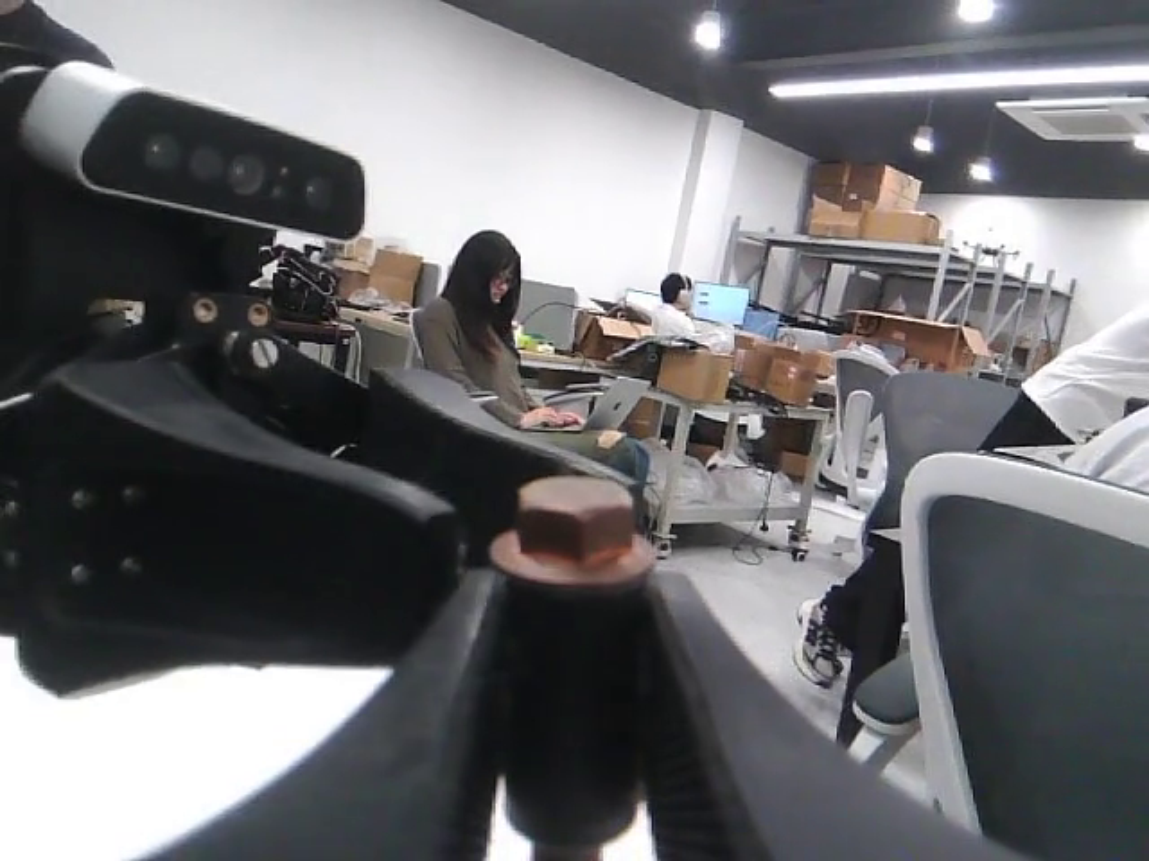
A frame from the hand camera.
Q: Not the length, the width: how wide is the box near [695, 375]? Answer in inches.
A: 8.3 in.
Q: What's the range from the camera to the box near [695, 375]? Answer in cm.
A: 370.9 cm.
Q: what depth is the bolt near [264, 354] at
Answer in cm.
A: 19.5 cm.
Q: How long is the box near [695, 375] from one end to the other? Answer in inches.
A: 11.7 in.
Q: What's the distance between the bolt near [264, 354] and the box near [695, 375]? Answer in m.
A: 3.561 m.
